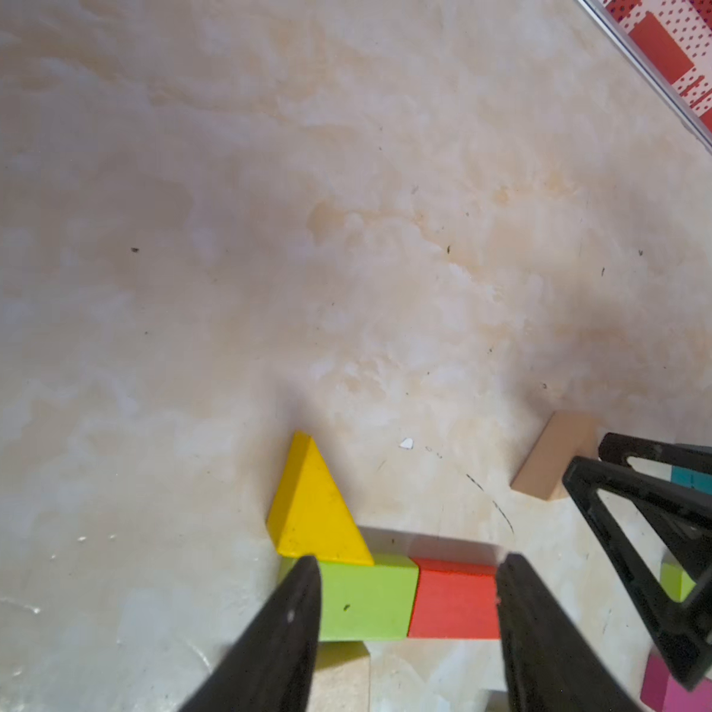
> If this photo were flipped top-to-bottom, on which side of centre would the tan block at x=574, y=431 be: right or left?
right
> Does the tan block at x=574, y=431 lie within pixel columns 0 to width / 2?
no
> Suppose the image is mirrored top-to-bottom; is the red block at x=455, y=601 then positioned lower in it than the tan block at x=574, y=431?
no
